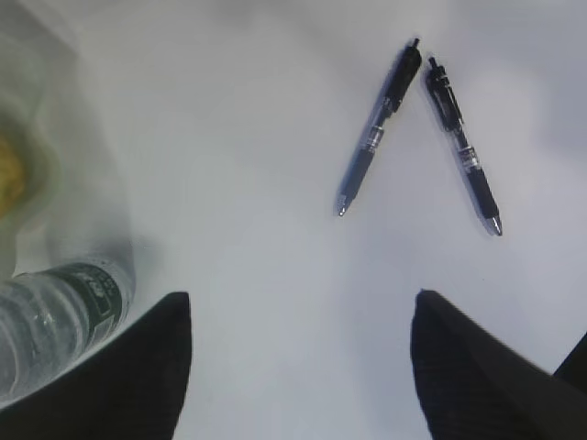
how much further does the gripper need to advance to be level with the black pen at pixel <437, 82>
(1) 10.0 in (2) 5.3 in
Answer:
(1)
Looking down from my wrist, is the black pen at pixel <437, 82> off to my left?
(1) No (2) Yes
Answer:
(1)
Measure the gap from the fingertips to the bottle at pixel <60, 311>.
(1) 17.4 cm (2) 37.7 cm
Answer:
(1)
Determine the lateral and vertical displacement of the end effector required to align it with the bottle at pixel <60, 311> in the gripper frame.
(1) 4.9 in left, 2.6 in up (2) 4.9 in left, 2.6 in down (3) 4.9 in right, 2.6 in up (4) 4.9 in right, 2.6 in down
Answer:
(2)
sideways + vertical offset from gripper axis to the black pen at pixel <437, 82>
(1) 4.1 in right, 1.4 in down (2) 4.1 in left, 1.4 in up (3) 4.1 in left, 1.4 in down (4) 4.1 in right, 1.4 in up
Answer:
(4)
